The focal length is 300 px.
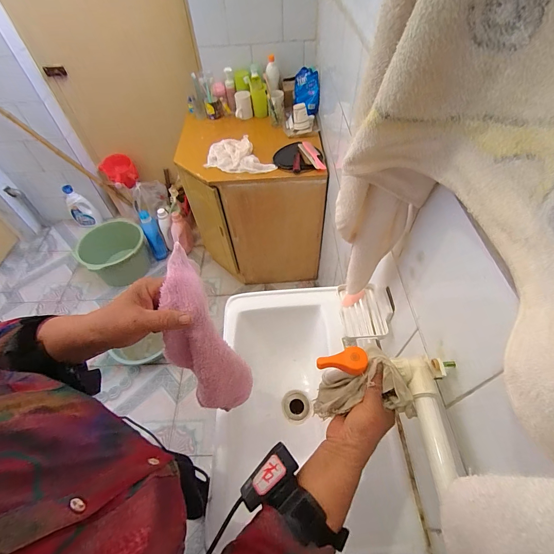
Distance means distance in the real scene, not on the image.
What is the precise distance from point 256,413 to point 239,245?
983 millimetres

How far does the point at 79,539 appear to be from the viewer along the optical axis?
0.22m

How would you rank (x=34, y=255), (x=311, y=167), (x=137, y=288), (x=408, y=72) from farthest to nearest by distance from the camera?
(x=34, y=255)
(x=311, y=167)
(x=137, y=288)
(x=408, y=72)

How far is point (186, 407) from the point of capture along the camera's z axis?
4.378 ft

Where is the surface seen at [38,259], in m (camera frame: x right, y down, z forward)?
(-1.520, -0.110, 1.887)

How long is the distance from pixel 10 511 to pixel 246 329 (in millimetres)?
556

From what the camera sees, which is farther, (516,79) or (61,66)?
(61,66)

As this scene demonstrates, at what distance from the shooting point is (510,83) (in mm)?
233

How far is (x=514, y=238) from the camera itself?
9.90 inches

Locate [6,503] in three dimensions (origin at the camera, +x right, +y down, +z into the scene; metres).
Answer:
(-0.173, 0.145, 0.190)

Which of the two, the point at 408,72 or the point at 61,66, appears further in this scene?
the point at 61,66

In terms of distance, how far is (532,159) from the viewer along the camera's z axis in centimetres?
23.3

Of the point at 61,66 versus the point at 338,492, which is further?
the point at 61,66

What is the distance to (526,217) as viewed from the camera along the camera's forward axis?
24.1 centimetres

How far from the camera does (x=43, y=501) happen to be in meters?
0.21

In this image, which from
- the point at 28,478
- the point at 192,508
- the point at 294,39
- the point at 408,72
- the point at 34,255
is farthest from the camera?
the point at 34,255

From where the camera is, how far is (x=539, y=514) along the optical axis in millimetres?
138

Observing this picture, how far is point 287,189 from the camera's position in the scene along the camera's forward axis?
122.9 centimetres

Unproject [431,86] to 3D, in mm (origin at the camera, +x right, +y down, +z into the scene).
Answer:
(133, -165, 256)

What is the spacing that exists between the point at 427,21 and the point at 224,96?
140.0 centimetres

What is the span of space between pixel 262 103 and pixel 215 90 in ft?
0.74

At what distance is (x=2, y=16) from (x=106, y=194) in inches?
35.35

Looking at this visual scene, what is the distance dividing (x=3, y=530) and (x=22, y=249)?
2375mm
